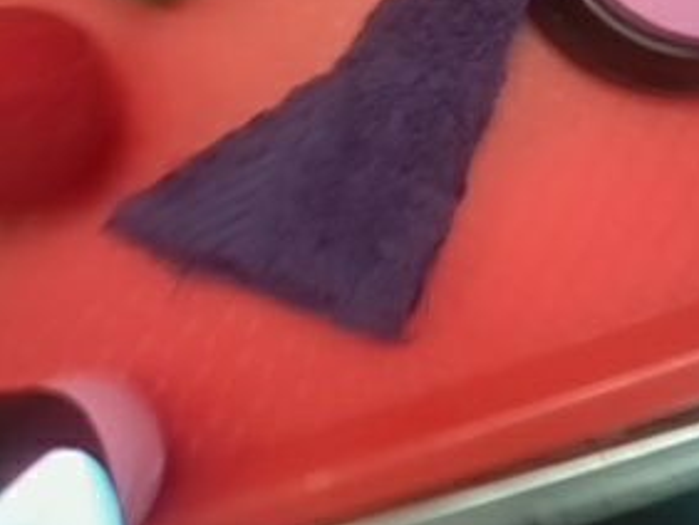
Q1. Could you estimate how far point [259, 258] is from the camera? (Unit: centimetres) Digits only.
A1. 19.5

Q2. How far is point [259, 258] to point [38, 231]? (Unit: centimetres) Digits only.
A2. 6.0

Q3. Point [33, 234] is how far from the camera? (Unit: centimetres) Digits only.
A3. 21.3

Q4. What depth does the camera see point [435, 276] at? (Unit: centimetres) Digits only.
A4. 20.2

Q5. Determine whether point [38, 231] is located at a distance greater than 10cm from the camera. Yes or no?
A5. yes

